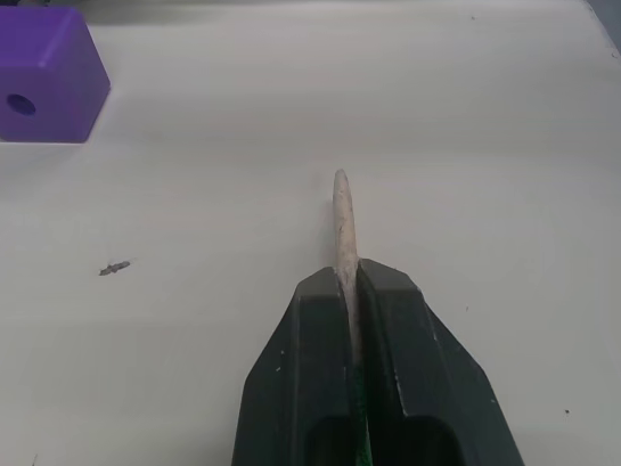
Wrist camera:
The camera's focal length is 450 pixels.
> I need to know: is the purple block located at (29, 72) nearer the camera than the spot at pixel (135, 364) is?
No.
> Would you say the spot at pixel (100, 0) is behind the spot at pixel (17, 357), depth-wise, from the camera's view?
Yes.
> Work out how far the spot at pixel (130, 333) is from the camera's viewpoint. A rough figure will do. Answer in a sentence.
The depth at the spot at pixel (130, 333) is 104mm.
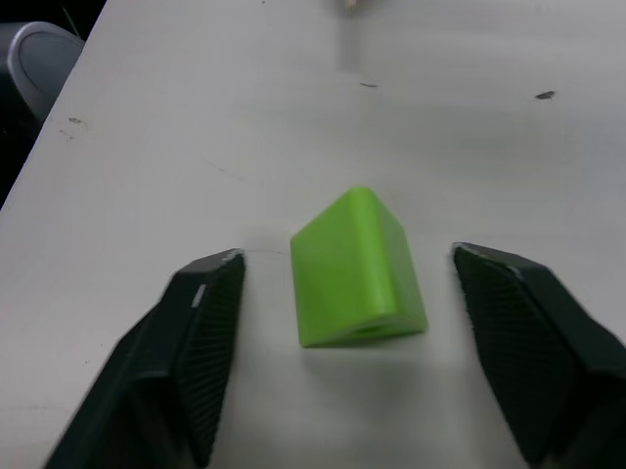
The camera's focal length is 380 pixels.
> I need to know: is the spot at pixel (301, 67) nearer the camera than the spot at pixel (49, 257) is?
No.
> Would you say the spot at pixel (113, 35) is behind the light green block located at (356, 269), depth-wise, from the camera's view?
Yes.
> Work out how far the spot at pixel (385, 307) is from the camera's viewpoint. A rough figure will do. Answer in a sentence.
The depth at the spot at pixel (385, 307) is 70mm.
